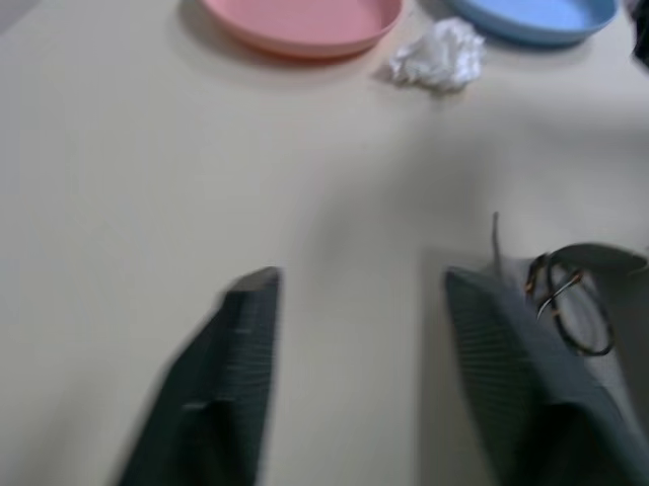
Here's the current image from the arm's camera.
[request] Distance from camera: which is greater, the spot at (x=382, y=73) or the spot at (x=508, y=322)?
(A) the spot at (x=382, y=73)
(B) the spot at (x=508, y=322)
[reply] (A)
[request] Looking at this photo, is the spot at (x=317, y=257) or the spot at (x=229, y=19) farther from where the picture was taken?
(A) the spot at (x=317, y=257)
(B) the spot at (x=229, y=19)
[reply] (B)
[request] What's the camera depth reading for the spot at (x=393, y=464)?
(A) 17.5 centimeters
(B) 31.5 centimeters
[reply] (A)
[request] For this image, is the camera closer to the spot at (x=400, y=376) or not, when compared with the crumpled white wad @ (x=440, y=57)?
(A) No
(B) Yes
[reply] (B)
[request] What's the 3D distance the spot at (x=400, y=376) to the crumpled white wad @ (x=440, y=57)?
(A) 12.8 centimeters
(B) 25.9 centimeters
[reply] (B)
